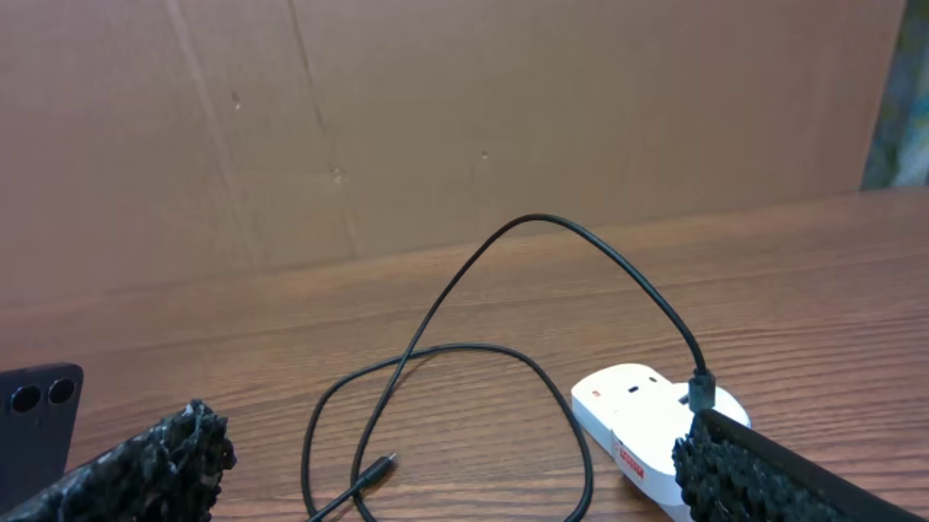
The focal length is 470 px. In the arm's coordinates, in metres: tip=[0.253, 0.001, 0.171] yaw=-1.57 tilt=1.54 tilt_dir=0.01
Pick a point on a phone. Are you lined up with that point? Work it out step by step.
Phone: at (39, 390)
Spot straight below the gripper: below the picture
Error right in the picture ≈ -0.221 m
Error up in the picture ≈ 0.107 m
Picture right, in the arm's axes = (cos(yaw), sin(yaw)) = (cos(-1.57), sin(-1.57)) = (0.001, -1.000)
Picture up, in the arm's axes = (-sin(yaw), cos(yaw)) = (1.000, 0.001)
Move = error right * picture right + error up * picture up = -0.221 * (0.001, -1.000) + 0.107 * (1.000, 0.001) = (0.107, 0.221) m
Target = tip + move = (0.253, 0.001) + (0.107, 0.221) = (0.360, 0.222) m
Distance to move = sqrt(0.107^2 + 0.221^2) = 0.246 m
Lined up (within 0.02 m)? 0.246 >= 0.02, so no
